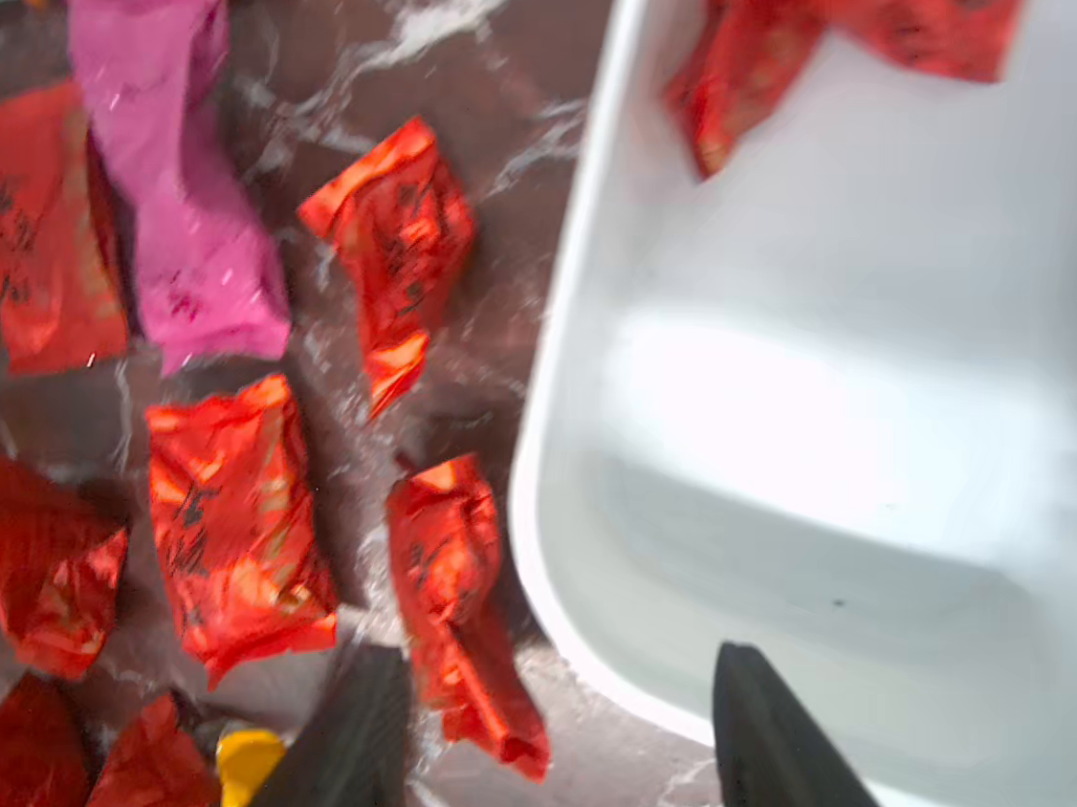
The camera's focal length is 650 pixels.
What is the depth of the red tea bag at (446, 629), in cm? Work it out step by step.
True size ~ 2.9 cm
Edges: (410, 638), (500, 618)
Size in pixels = sqrt((500 - 410)**2 + (638 - 618)**2) = 92 px
Distance = focal length * true size / size in pixels = 650 * 2.9 / 92 = 20.5 cm
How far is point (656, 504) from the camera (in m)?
0.22
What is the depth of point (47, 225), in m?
0.26
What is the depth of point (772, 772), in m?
0.07
